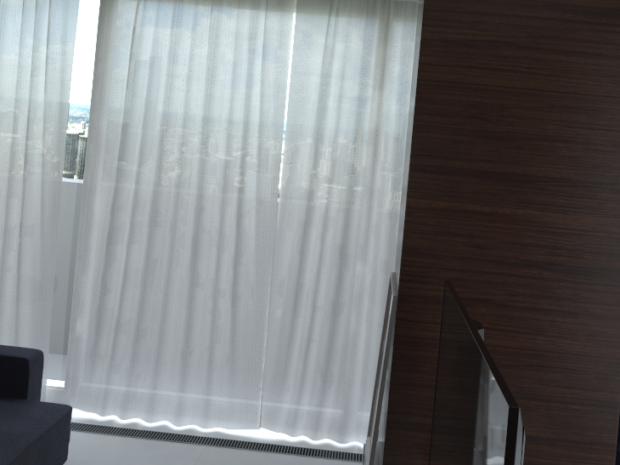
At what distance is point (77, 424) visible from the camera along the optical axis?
4487mm

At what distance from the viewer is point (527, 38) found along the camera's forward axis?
8.25 ft

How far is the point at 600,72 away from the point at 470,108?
466mm

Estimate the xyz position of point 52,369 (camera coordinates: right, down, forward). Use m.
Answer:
(-1.55, 0.81, 4.75)

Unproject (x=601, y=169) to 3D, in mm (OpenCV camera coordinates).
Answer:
(1007, -214, 2541)

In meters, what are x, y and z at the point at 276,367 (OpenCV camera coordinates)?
(-0.19, 0.77, 4.48)

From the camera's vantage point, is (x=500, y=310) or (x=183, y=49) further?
(x=183, y=49)

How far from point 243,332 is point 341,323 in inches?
22.6

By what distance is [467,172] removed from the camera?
102 inches

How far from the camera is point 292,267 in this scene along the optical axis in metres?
4.42

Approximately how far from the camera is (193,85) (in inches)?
170

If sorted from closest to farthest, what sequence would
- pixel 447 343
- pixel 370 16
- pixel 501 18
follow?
pixel 447 343
pixel 501 18
pixel 370 16

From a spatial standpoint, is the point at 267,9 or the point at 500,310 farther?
the point at 267,9

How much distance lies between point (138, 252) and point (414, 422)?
233 cm

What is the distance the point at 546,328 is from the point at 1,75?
3.45 m

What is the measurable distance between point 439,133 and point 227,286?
2.21 m

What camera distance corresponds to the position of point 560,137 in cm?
254

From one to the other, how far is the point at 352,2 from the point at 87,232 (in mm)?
2038

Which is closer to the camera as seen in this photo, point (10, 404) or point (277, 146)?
point (10, 404)

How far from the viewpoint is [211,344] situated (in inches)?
176

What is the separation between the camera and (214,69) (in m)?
4.26

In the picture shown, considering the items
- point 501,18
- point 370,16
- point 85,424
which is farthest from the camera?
point 85,424

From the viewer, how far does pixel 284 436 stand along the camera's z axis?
4.53 metres
